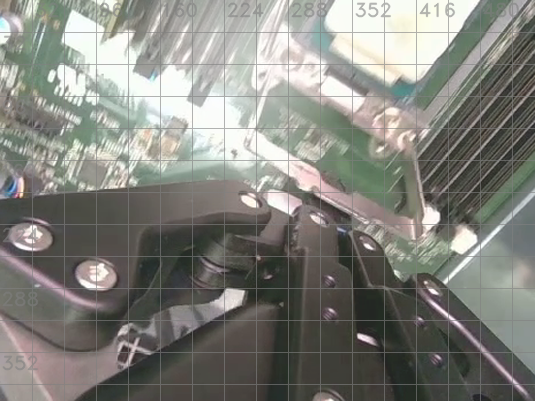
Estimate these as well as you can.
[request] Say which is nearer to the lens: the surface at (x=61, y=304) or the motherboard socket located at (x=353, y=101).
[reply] The surface at (x=61, y=304).
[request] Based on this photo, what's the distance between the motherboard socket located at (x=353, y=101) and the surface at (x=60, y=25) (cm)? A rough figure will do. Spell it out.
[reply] Eleven centimetres.
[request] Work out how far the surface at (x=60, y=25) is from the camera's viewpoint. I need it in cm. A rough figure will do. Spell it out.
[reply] Eighteen centimetres.
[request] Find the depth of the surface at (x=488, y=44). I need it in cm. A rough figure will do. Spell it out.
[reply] Seventeen centimetres.
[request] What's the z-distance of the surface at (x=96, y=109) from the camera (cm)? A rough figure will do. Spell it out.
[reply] Nineteen centimetres.
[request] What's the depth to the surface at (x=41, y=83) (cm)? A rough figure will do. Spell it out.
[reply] Nineteen centimetres.
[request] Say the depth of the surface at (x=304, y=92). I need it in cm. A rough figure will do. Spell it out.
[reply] Eighteen centimetres.
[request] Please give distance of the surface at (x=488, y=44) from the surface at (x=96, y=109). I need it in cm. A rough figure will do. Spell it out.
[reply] Sixteen centimetres.
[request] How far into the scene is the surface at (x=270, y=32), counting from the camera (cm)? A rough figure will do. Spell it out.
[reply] Seventeen centimetres.
